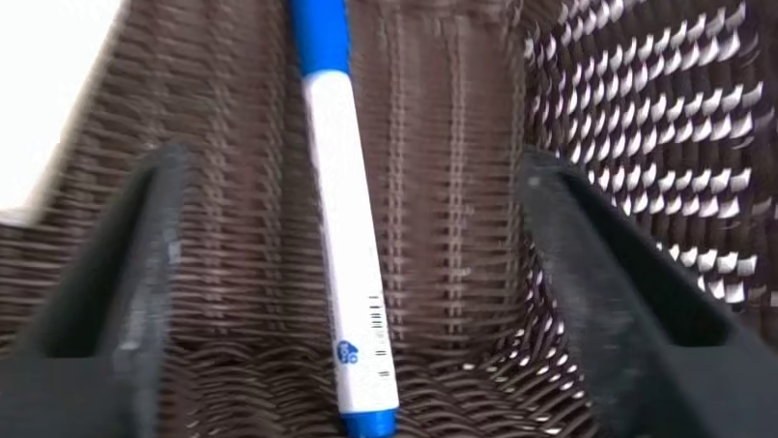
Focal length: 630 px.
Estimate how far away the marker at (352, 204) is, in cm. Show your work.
Actual size ≈ 1.6 cm
Endpoints: (320, 209), (370, 202)
Size in pixels = √((370 - 320)² + (209 - 202)²) = 50 px
Distance from the camera = focal length · actual size / size in pixels = 630 · 1.6 / 50 = 20.2 cm
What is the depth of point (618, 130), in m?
0.214
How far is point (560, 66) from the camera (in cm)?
23.9
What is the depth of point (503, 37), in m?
0.254
